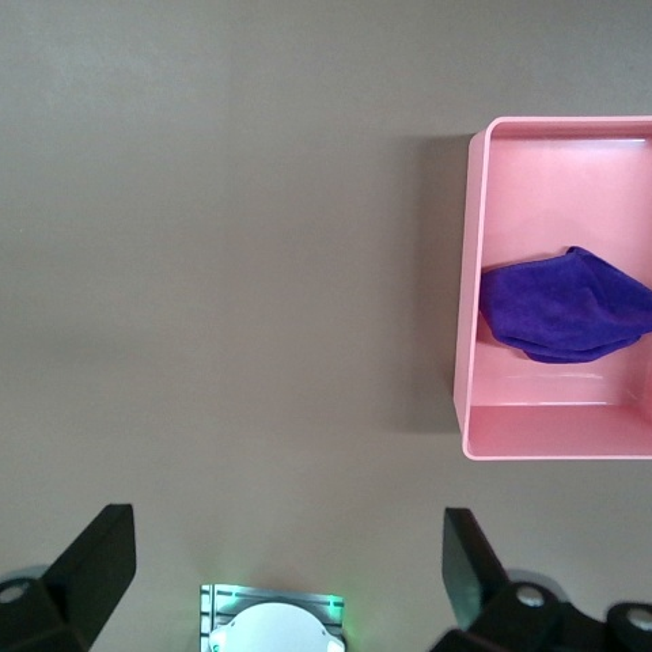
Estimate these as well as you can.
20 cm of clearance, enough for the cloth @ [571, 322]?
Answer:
Yes.
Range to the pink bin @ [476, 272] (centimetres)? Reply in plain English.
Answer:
The range from the camera to the pink bin @ [476, 272] is 47.9 cm.
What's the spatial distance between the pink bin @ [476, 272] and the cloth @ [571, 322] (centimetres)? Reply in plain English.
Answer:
The direct distance between the pink bin @ [476, 272] and the cloth @ [571, 322] works out to 14.0 cm.
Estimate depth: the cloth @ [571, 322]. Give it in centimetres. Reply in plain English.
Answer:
The depth of the cloth @ [571, 322] is 54.2 cm.
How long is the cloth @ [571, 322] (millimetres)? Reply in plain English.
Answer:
Physically, the cloth @ [571, 322] is about 173 mm in length.
